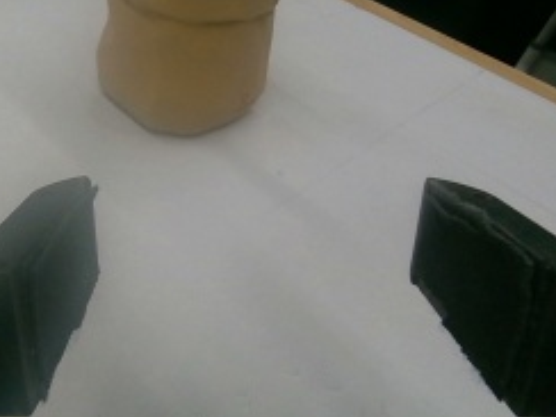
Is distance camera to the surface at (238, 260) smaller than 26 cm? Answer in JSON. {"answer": true}
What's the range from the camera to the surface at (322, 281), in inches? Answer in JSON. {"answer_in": 7.6}
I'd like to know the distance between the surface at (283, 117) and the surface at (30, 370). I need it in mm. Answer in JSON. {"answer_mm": 221}
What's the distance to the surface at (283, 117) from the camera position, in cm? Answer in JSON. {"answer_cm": 27.3}
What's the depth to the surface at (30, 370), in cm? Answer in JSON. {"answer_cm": 6.7}
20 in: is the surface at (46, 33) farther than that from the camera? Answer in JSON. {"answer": false}
